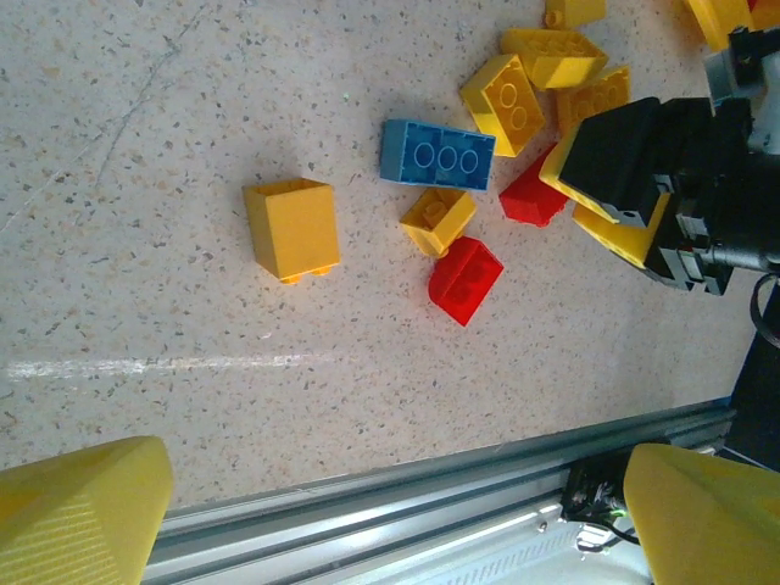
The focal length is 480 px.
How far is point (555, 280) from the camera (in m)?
0.380
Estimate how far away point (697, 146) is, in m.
0.217
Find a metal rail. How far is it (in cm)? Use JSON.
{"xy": [402, 500], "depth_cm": 35.7}
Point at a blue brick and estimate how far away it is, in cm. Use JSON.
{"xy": [436, 154], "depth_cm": 25.4}
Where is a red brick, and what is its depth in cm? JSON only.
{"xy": [463, 279], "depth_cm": 29.4}
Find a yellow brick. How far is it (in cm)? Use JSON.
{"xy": [293, 229], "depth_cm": 21.1}
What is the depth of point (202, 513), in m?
0.270
